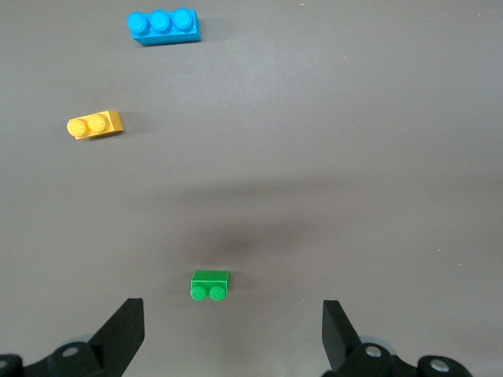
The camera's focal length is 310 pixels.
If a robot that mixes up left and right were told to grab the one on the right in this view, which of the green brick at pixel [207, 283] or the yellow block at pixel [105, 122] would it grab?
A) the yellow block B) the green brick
A
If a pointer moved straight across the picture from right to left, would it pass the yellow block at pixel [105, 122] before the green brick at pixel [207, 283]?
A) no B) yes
A
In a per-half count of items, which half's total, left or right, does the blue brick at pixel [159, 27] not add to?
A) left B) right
B
